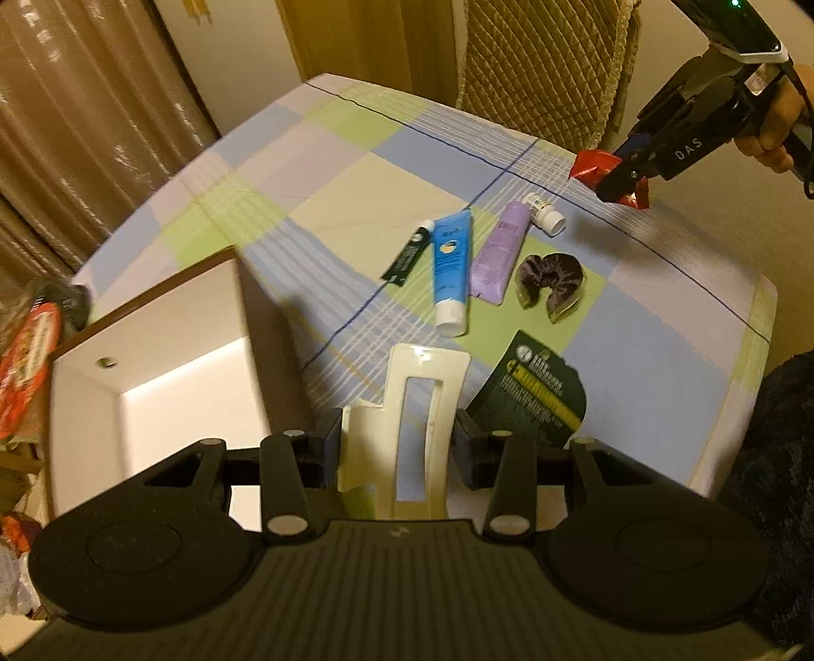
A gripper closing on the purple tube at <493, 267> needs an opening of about 3.4 centimeters.
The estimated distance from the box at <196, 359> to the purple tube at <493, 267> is 30.9 centimeters.
